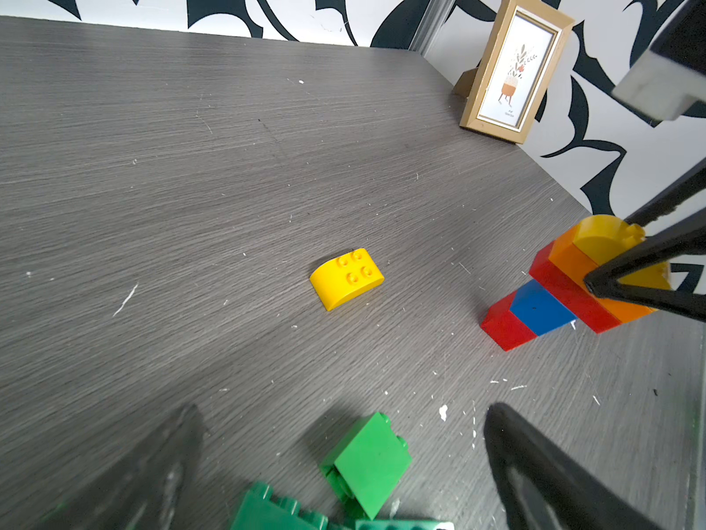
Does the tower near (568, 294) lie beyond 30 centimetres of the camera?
no
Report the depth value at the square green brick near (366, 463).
Close to 0.167 metres.
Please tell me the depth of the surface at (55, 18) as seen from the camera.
It's about 0.319 metres away.
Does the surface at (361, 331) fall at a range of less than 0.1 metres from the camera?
no
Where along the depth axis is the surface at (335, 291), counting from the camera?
Its depth is about 0.237 metres.
